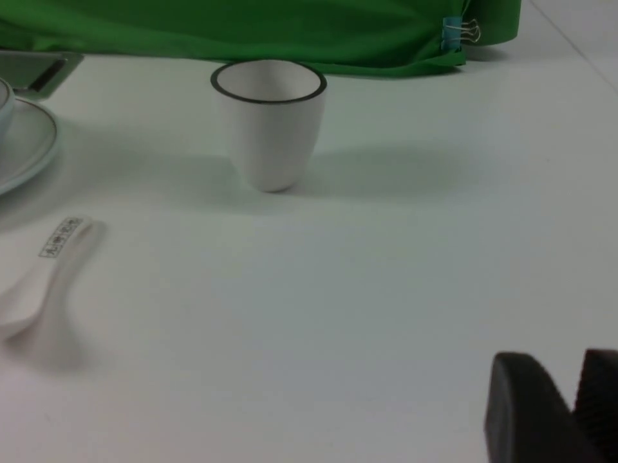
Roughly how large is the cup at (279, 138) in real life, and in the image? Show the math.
Real size ≈ 9.3 cm
Endpoints: (264, 60), (289, 187)
Size in pixels = sqrt((289 - 264)^2 + (187 - 60)^2) = 129 px
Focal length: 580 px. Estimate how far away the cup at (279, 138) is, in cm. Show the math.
Distance from the camera = focal length * real size / size in pixels = 580 * 9.3 / 129 = 41.8 cm
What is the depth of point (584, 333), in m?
0.333
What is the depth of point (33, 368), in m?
0.286
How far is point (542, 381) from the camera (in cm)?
9.8
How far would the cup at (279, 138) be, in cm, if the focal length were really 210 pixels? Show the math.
Distance from the camera = focal length * real size / size in pixels = 210 * 9.3 / 129 = 15.1 cm
